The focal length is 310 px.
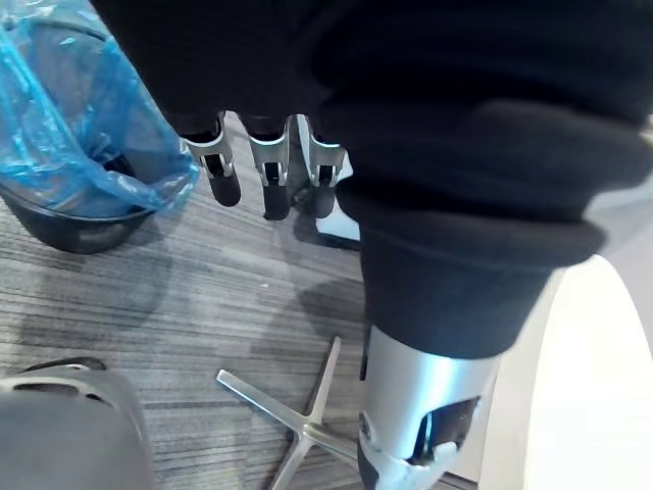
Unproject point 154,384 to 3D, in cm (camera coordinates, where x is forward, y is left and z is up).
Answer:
(52.5, 30.6, -22.2)

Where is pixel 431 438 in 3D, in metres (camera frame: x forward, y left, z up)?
(0.062, -0.019, -0.037)

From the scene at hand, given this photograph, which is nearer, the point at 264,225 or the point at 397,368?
the point at 397,368

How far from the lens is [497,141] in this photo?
0.134 feet

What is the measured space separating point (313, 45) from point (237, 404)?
658 millimetres

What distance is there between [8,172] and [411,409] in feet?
1.289

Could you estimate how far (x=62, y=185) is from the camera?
306 millimetres

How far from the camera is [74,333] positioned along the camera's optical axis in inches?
18.73

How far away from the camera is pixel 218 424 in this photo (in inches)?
22.44

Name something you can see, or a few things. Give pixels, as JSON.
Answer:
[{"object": "bag", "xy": [72, 134]}]

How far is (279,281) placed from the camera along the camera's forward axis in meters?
0.701

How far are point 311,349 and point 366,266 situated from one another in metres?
0.689

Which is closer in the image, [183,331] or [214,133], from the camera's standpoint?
[214,133]

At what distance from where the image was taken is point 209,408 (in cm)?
56.6

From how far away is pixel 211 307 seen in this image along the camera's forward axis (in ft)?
1.983

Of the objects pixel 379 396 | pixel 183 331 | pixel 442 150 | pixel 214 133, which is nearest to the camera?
pixel 442 150

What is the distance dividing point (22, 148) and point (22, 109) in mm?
33

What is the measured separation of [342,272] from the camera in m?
0.818
